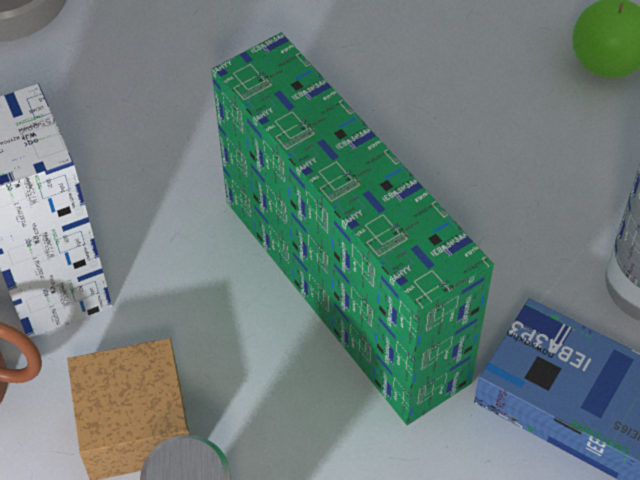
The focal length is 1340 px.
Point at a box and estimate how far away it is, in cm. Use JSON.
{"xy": [351, 227], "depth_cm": 84.6}
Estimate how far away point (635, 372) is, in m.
0.926
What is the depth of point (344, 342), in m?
0.974
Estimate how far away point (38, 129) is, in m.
0.867
